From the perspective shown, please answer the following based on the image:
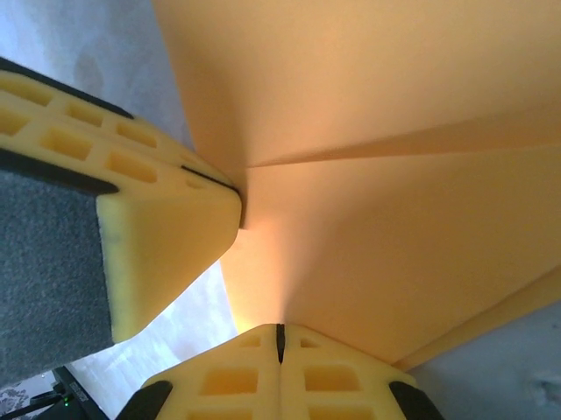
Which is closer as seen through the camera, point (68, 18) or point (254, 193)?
point (254, 193)

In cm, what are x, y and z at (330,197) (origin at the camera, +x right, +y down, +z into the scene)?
(1.0, -0.3, 7.2)

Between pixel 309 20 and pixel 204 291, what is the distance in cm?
9.2

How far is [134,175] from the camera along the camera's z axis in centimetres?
7.1

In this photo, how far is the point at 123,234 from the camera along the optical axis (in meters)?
0.060

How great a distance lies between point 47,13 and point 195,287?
120 mm

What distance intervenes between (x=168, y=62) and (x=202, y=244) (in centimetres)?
5.2

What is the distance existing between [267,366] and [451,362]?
3.6cm

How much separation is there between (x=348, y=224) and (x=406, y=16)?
38mm

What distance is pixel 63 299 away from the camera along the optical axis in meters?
0.063

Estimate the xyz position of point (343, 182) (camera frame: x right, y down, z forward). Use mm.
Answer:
(12, -6, 69)

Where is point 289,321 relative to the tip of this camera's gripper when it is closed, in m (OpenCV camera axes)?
(0.002, -0.006, 0.002)

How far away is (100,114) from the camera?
82 mm

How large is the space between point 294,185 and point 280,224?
0.47 inches

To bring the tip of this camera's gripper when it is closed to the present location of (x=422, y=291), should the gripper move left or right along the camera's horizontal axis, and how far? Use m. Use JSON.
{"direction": "right", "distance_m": 0.026}

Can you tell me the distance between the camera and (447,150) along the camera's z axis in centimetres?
5.4

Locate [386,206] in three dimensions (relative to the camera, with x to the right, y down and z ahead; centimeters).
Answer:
(2.0, -0.1, 6.4)

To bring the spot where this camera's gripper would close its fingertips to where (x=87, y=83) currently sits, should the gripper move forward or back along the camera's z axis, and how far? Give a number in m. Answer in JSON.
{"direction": "forward", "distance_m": 0.036}

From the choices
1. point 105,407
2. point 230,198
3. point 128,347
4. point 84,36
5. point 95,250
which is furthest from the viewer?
point 105,407

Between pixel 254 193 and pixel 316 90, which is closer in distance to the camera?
pixel 316 90

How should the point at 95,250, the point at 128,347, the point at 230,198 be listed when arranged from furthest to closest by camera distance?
the point at 128,347, the point at 230,198, the point at 95,250

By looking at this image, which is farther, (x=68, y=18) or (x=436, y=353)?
(x=68, y=18)

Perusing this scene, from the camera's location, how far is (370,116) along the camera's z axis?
6.1 cm

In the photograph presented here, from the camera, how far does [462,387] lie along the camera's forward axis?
66 millimetres

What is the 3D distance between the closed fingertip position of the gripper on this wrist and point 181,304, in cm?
6.0

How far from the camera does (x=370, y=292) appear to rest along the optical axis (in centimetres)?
7.3

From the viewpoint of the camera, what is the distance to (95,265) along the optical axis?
0.062 metres
